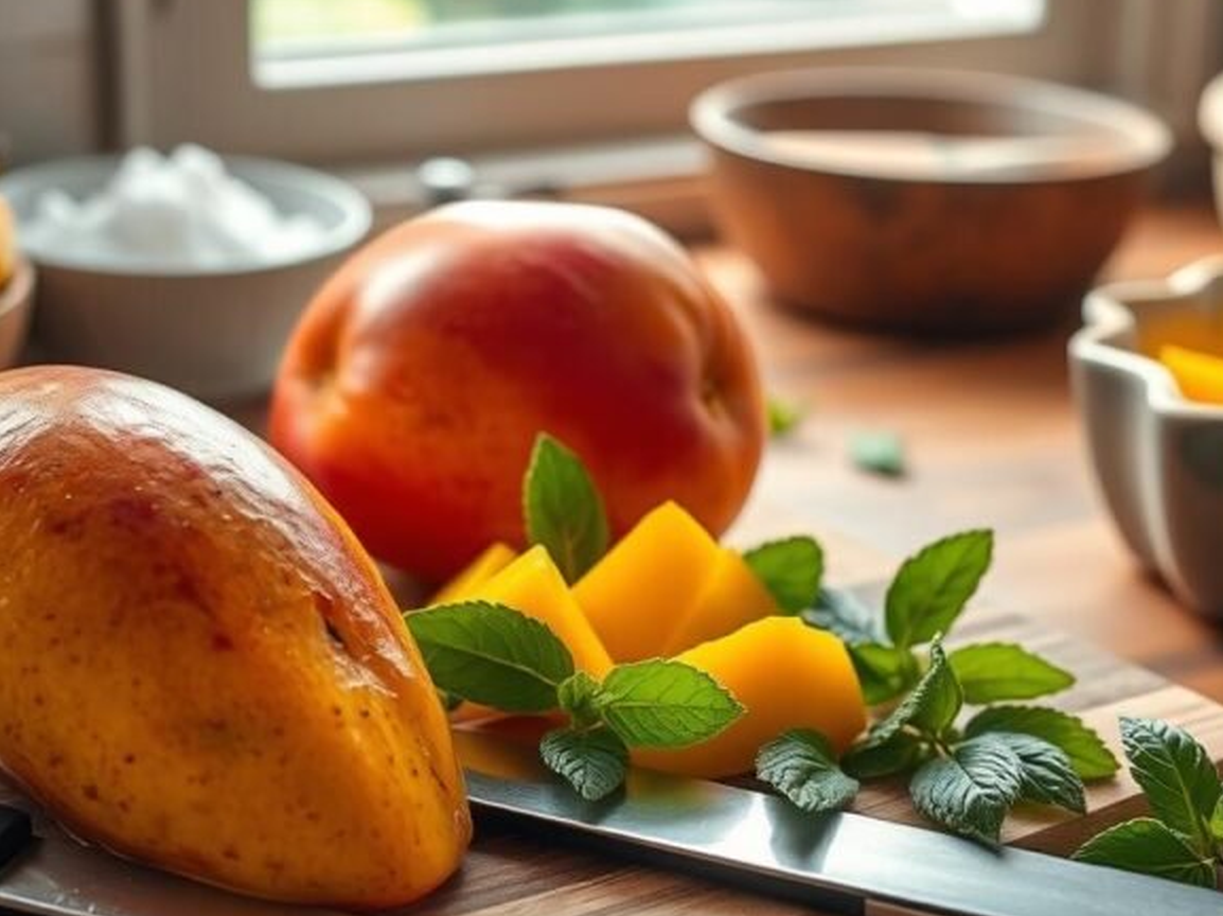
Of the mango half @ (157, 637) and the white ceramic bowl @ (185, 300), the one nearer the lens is the mango half.
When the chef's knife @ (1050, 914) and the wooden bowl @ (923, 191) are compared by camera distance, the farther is the wooden bowl.
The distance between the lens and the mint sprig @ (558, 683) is 81.7 cm.
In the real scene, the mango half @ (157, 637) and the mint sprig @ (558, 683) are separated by 9.8 cm, point to point.
